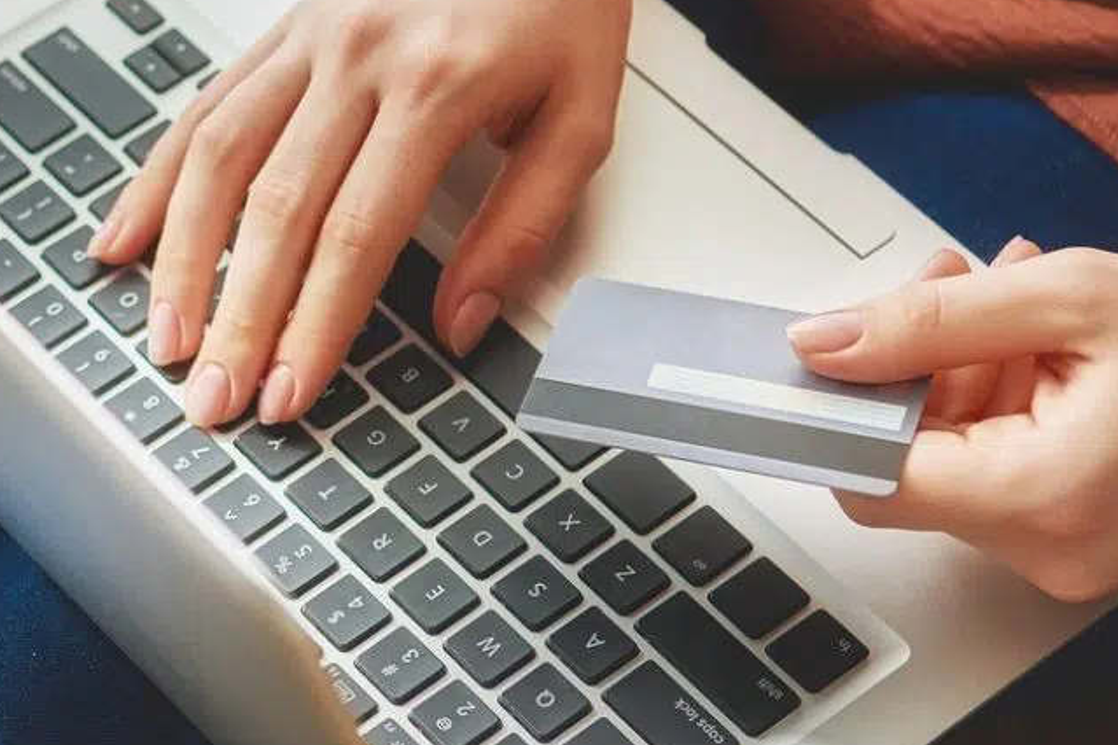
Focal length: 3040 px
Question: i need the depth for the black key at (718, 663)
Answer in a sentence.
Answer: It's 701 millimeters away.

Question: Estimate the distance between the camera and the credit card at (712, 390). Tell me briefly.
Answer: Around 686 millimeters.

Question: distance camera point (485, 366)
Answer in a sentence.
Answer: I'd say 746 millimeters.

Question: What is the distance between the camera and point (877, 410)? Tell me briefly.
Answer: Roughly 686 millimeters.

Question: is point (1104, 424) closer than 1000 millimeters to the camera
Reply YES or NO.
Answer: YES.

